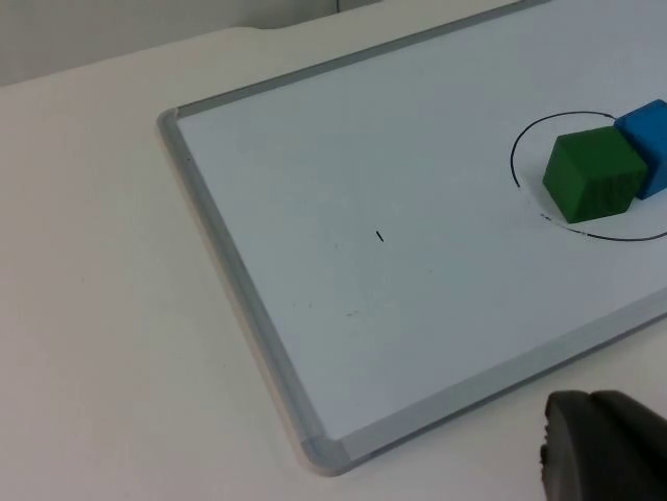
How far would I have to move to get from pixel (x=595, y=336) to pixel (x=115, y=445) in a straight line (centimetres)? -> 32.8 centimetres.
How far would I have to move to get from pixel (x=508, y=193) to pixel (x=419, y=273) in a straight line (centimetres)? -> 11.5 centimetres.
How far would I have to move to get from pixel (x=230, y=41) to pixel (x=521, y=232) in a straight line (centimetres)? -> 39.8 centimetres.
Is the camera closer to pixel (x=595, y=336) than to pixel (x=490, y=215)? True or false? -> True.
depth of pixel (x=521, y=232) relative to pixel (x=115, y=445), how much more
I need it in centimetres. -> 9.9 centimetres.
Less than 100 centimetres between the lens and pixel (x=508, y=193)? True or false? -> True.
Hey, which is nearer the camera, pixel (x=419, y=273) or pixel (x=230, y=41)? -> Pixel (x=419, y=273).
